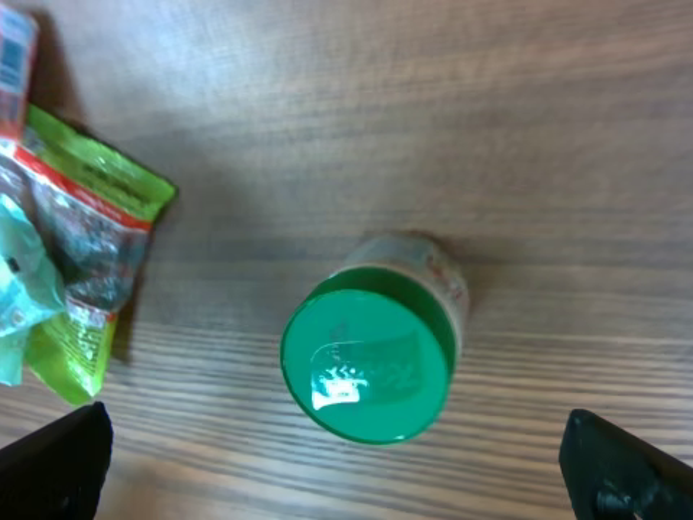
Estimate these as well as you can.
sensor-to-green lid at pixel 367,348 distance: 16.6 centimeters
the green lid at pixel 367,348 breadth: 6.1 centimeters
